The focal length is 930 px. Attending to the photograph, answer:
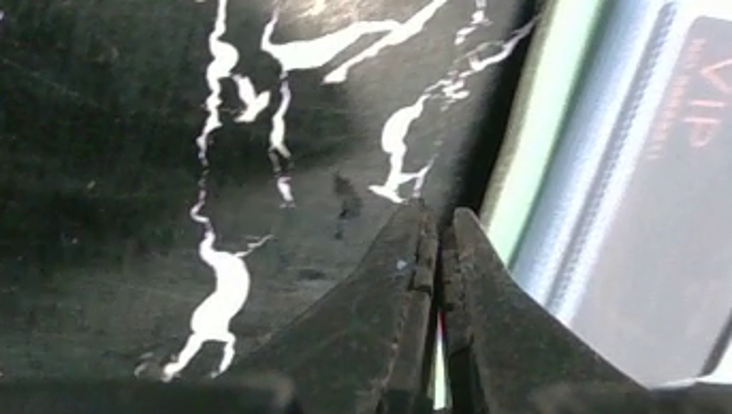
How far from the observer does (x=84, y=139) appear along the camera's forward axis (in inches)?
5.75

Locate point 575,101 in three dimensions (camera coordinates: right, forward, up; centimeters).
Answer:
(3.9, 16.6, 1.9)

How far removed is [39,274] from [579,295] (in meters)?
0.098

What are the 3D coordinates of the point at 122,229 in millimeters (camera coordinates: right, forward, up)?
(-39, 157, -3)

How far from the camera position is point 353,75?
0.515ft

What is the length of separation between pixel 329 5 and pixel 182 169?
36mm

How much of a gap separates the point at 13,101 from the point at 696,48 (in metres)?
0.114

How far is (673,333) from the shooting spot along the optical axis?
0.202m

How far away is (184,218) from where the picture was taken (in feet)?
0.524

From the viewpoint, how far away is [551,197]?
0.172 metres

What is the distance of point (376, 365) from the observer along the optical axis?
0.086m

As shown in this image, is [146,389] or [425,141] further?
[425,141]

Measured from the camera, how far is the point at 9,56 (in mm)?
136

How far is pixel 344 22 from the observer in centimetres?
15.2

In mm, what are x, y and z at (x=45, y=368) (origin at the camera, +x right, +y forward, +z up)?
(-54, 165, -27)

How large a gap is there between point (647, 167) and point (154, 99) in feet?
0.297

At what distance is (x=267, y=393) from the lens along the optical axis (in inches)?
1.53

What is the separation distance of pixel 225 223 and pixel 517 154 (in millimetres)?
54

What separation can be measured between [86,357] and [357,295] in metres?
0.078
